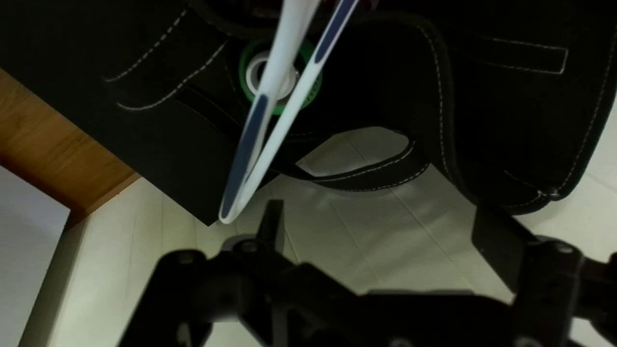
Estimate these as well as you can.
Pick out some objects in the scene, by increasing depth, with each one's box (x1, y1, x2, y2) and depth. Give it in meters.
- green tape roll: [239, 40, 322, 115]; 0.250 m
- black tool bag: [104, 0, 617, 214]; 0.344 m
- white panel: [518, 175, 617, 262]; 0.355 m
- white panel: [306, 128, 470, 290]; 0.428 m
- white panel: [392, 165, 512, 301]; 0.436 m
- white panel: [269, 176, 375, 291]; 0.506 m
- white panel: [300, 132, 365, 176]; 0.606 m
- white panel: [195, 219, 238, 259]; 0.628 m
- white panel: [51, 187, 140, 347]; 0.671 m
- white panel: [162, 195, 197, 254]; 0.703 m
- white panel: [19, 221, 87, 347]; 0.729 m
- white panel: [122, 178, 163, 312]; 0.738 m
- white panel: [0, 167, 69, 347]; 0.798 m
- brown wooden board: [0, 69, 138, 224]; 0.874 m

